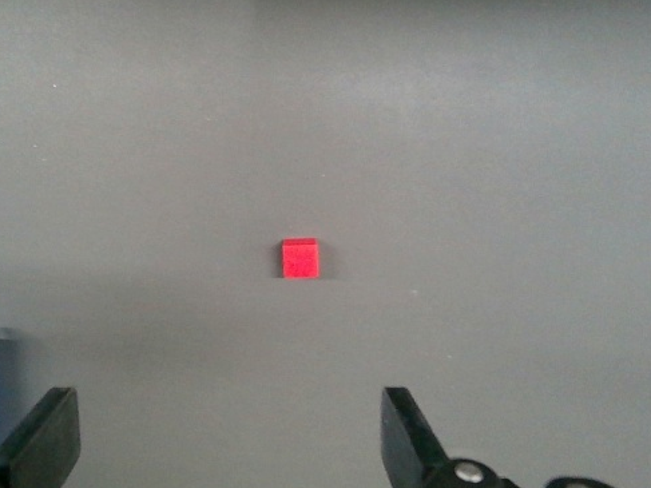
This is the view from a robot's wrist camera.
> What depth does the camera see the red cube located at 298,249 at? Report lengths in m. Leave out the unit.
0.560
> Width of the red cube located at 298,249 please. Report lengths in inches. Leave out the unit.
1.5
